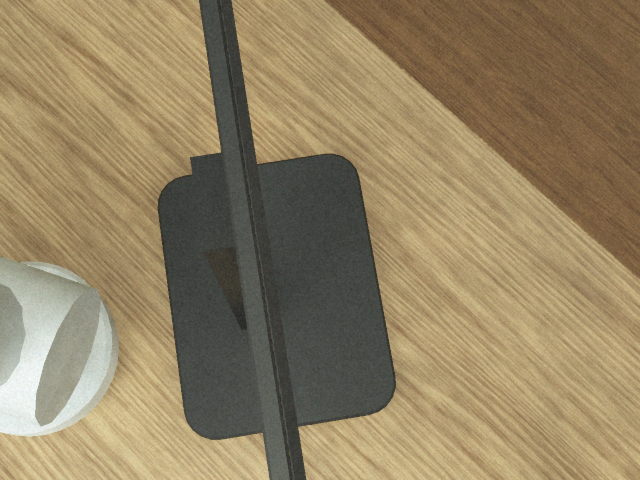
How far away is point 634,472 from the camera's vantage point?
80.4 centimetres

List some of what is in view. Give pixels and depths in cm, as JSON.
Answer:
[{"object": "monitor", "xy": [306, 273], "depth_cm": 83.5}]

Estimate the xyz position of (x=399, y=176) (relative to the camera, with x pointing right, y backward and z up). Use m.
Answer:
(0.067, -0.865, 0.054)

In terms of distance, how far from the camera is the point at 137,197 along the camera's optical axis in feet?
2.827

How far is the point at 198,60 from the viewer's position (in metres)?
0.892

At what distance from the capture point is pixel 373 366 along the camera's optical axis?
81.6 centimetres

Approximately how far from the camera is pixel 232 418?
80.6cm

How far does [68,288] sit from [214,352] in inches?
6.02

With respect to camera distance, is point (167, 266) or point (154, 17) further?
point (154, 17)

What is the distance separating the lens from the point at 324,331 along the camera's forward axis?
32.39 inches

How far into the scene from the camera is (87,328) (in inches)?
29.41

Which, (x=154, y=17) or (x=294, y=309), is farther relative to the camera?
(x=154, y=17)

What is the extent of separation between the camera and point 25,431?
782mm

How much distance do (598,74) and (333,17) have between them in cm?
83.4

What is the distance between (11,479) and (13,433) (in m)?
0.047

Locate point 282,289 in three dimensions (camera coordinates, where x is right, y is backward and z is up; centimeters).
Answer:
(-3.0, -83.1, -4.0)

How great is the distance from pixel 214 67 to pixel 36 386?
358 mm

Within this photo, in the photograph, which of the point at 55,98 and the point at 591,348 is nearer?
the point at 591,348
